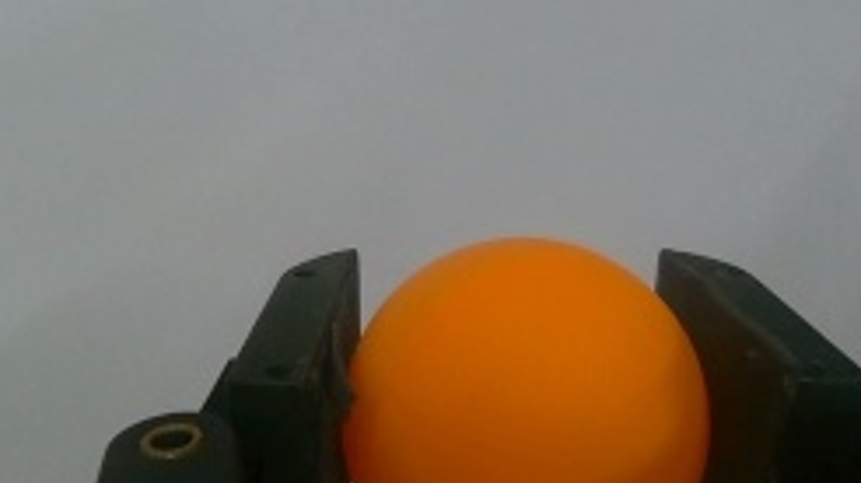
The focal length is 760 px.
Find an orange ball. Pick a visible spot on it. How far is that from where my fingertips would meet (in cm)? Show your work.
Where the fingertips would meet: pixel (498, 318), depth ≈ 11.2 cm
Orange ball: pixel (526, 435), depth ≈ 8.0 cm
Forward = object depth - fingertip depth = 8.0 - 11.2 = -3.2 cm
Right of the fingertips ≈ 0.0 cm
Down from the fingertips ≈ 1.2 cm
Straight-line distance = √(forward² + right² + down²) = √((-3.2)² + 0.0² + 1.2²) = 3.4 cm
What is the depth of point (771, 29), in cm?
25.4
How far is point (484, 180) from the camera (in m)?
0.206
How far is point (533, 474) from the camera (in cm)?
8.0
